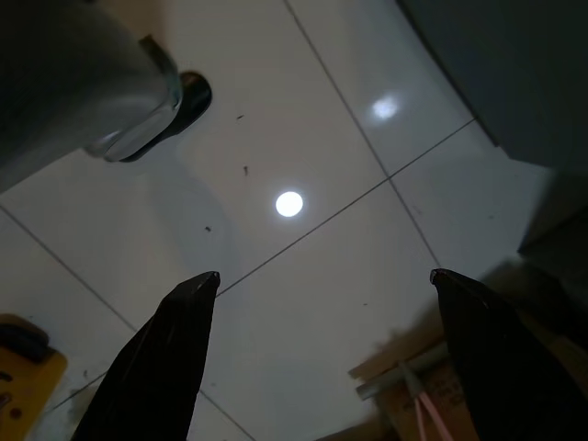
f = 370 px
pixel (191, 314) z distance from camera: 91 millimeters.
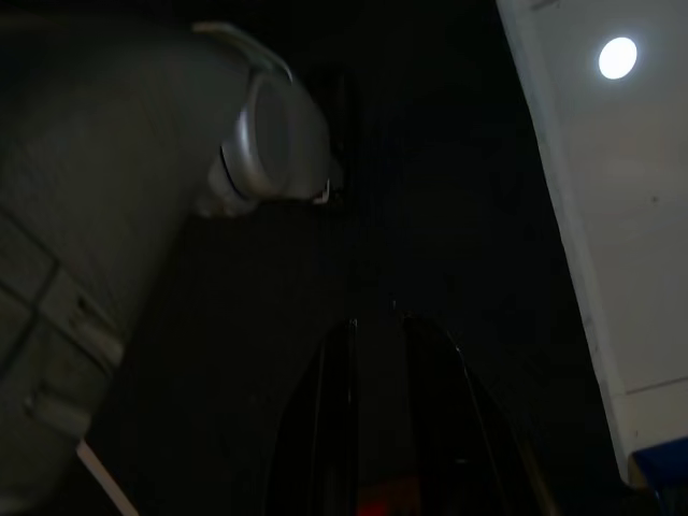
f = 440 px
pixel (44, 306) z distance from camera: 93 millimeters.
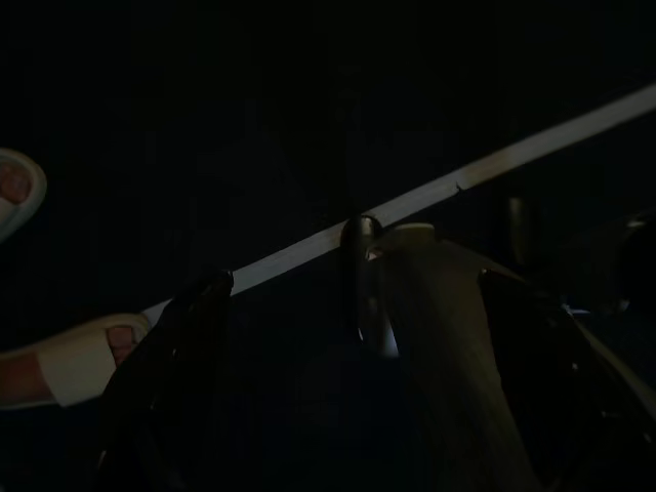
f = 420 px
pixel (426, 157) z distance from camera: 612 millimeters.
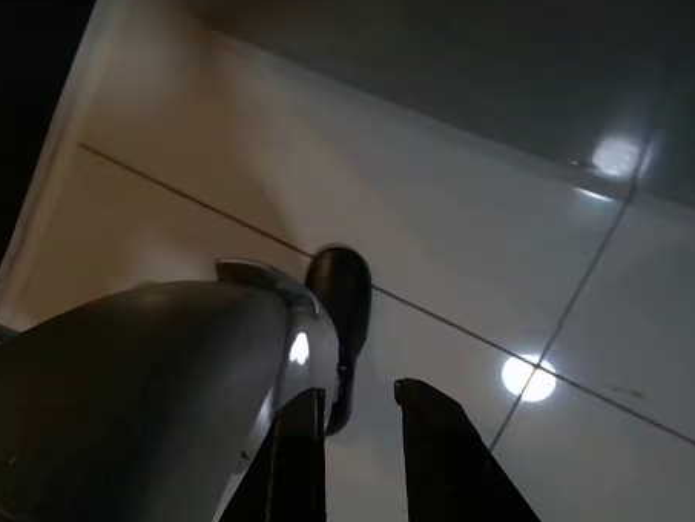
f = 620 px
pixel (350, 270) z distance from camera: 642 millimeters.
